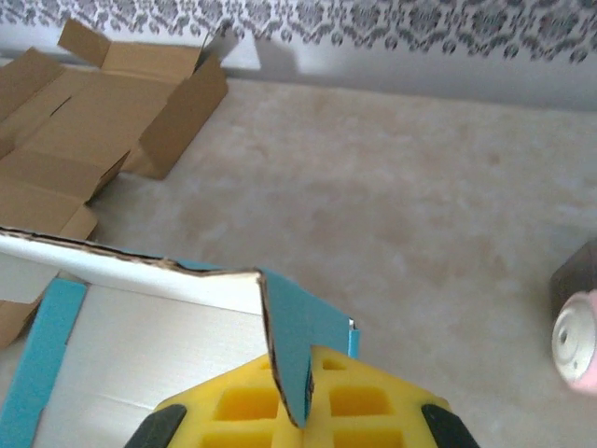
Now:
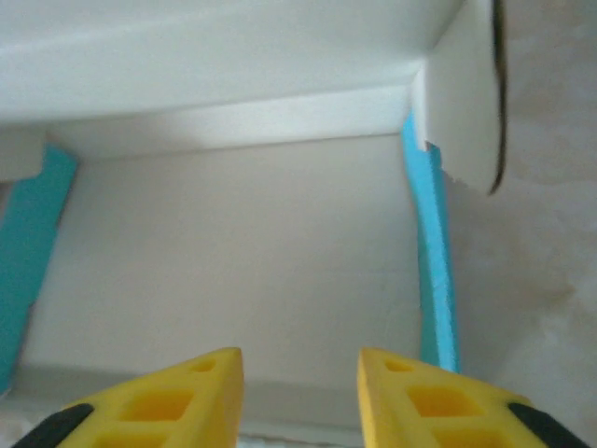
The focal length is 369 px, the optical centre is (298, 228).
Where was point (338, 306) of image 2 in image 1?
out of view
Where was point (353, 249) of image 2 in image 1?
hidden
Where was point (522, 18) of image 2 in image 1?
[467, 264]
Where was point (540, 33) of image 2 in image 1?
[476, 279]
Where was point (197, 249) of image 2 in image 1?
hidden
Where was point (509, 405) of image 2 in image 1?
on the gripper
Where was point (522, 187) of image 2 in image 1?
[453, 389]
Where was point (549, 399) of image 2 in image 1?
out of view
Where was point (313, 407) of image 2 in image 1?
out of view
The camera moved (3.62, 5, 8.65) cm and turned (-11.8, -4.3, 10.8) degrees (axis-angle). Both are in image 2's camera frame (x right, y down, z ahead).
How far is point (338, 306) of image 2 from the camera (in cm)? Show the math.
Match in image 1: out of view, so can't triangulate
Depth ≈ 15.4 cm
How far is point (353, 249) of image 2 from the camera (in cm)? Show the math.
Match in image 1: hidden, so can't triangulate
Depth ≈ 16.1 cm
